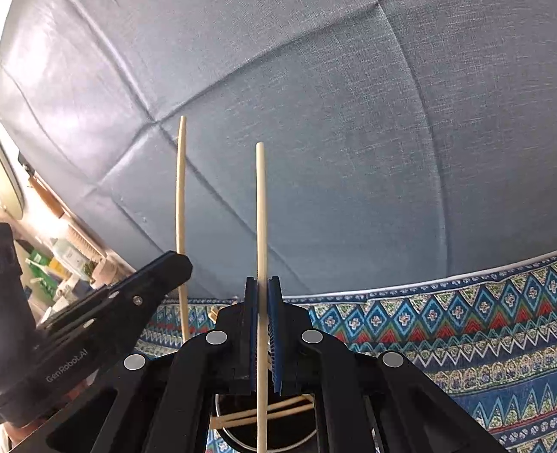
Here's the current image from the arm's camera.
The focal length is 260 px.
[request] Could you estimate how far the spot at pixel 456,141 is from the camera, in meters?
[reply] It's about 0.163 m away.
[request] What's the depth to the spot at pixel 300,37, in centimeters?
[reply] Estimated at 14.1 cm.
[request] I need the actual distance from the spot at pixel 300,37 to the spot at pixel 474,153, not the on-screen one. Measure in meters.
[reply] Around 0.159 m.
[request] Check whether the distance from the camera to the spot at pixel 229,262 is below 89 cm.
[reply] yep
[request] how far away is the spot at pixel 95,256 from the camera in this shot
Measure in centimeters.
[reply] Approximately 50.2 cm.
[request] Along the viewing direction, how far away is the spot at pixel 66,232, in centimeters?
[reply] About 47.0 cm.
